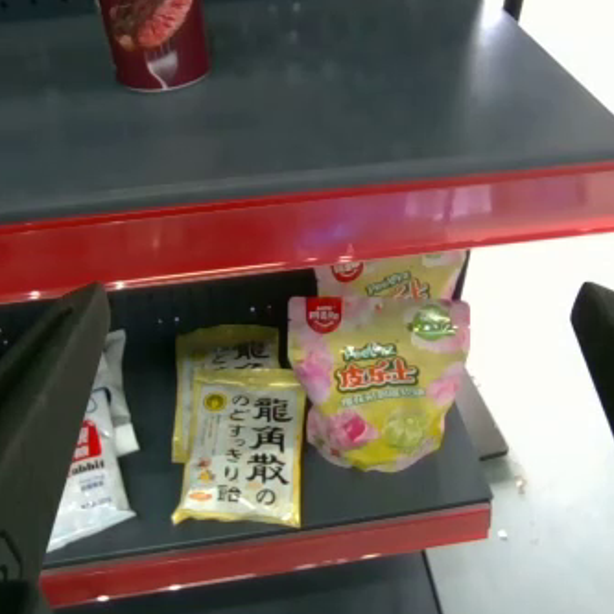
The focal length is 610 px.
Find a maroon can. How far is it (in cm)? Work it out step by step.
Location: (152, 19)
Endpoints: (109, 41), (205, 41)
Size in pixels = 205 - 109 = 96 px
Physical size ≈ 6.1 cm
Distance = focal length × physical size / size in pixels = 610 × 6.1 / 96 = 38.8 cm
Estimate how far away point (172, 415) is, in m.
0.741
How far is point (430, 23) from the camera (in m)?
0.481
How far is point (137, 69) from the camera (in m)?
0.394
